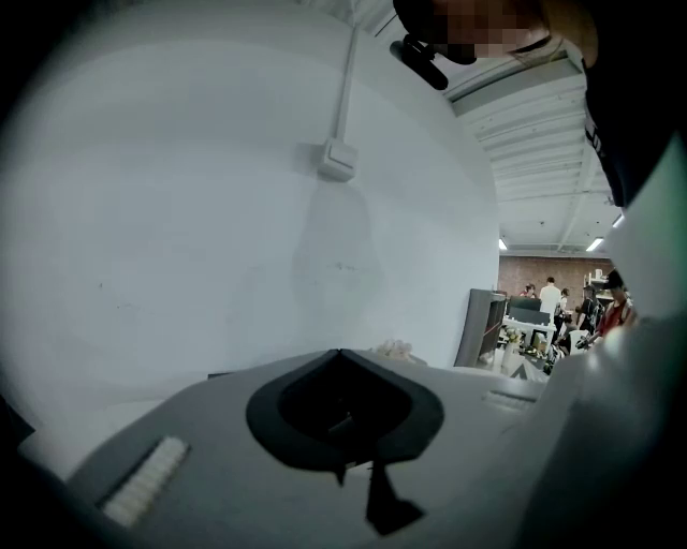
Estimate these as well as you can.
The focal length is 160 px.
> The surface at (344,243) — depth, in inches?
Around 15.9in.
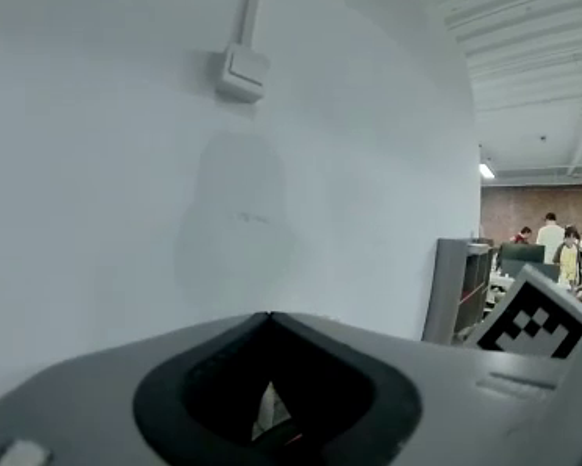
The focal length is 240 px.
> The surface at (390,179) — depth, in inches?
Around 28.0in.
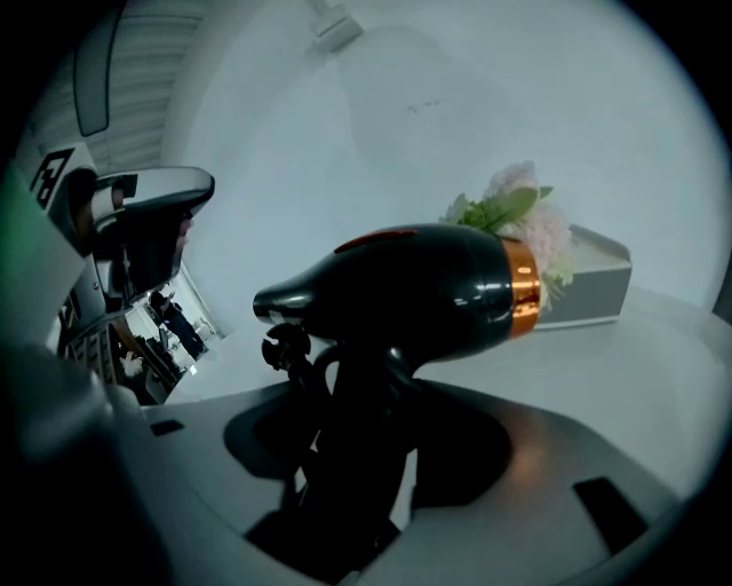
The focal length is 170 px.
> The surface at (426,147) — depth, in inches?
Around 9.1in.
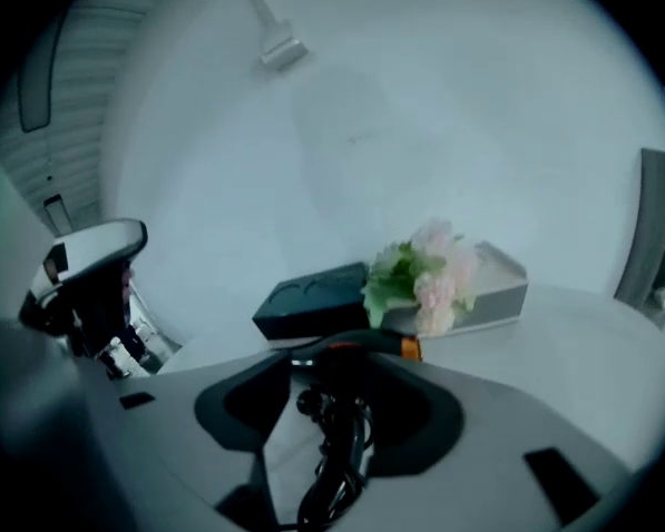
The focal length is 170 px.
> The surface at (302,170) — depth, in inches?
Around 13.1in.
